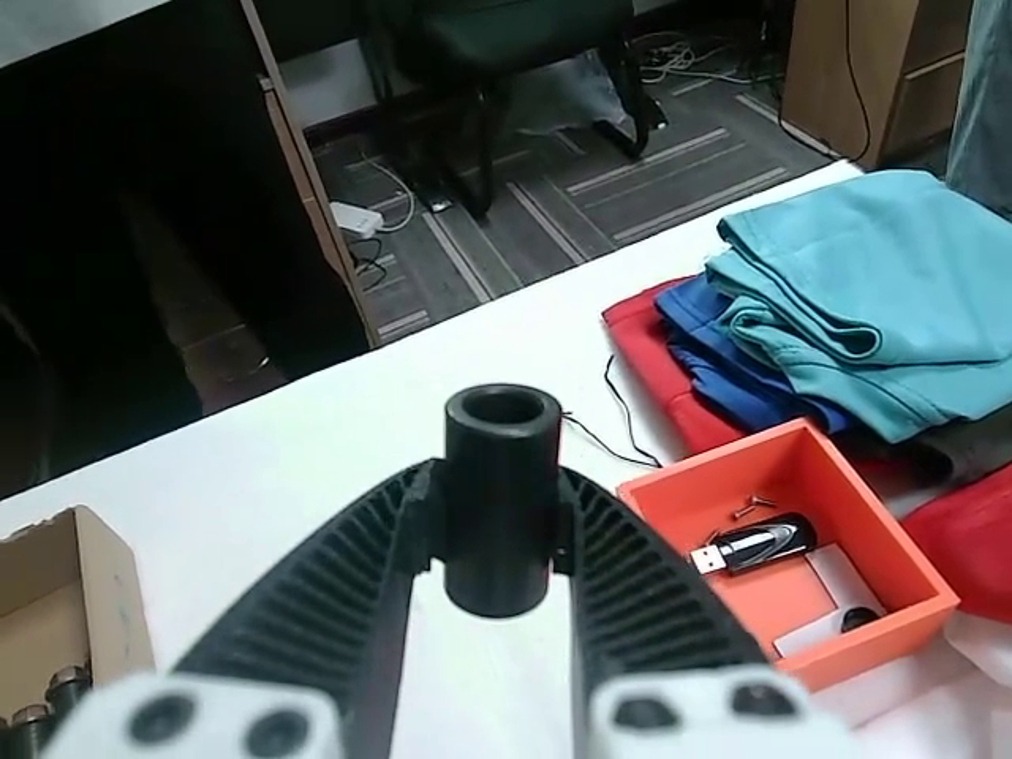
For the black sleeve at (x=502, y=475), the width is 2.0 cm.
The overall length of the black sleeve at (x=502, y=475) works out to 4.4 cm.
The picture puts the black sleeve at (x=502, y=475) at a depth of 12.1 cm.
